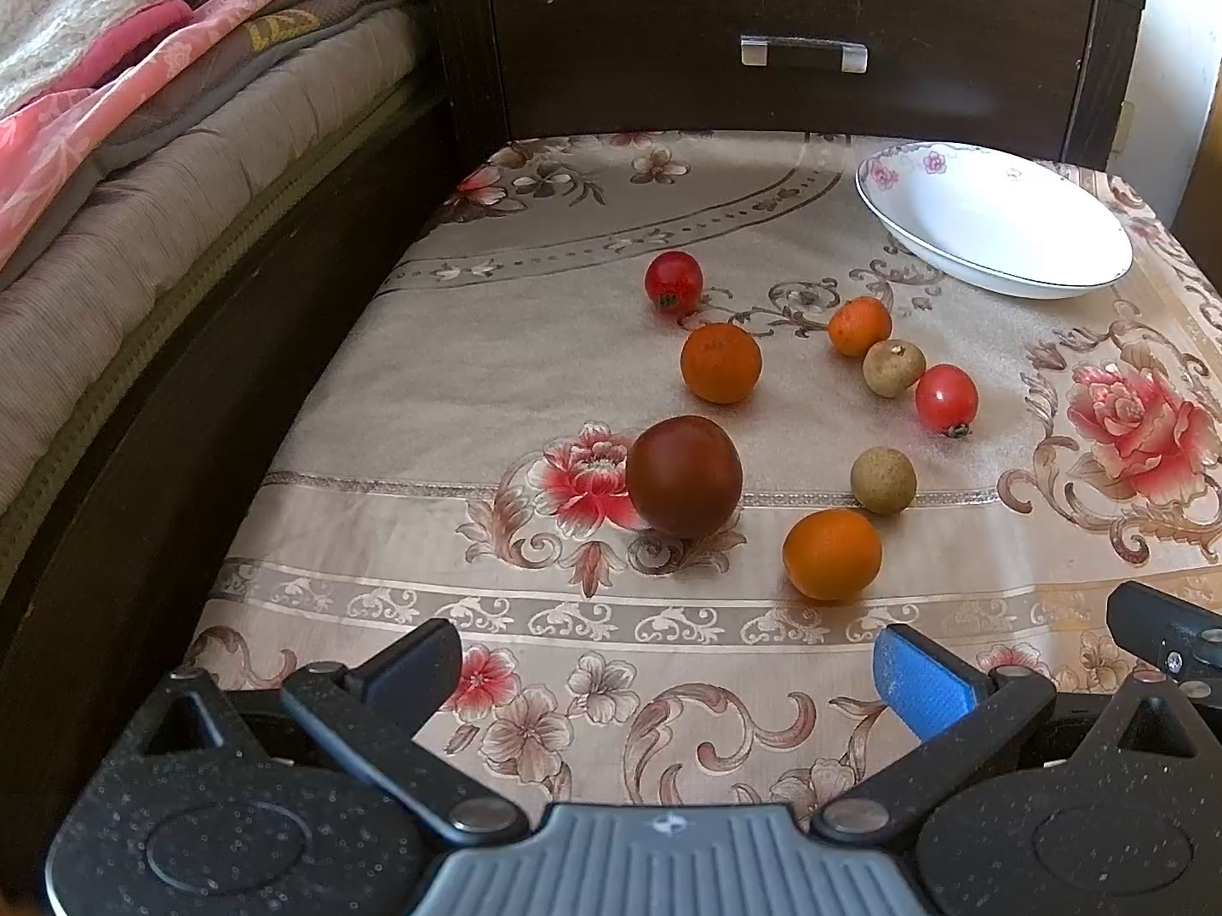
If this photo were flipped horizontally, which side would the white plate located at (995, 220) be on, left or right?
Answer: left
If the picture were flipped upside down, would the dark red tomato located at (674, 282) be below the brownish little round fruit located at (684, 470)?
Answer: yes
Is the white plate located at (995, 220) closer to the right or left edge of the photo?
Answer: right
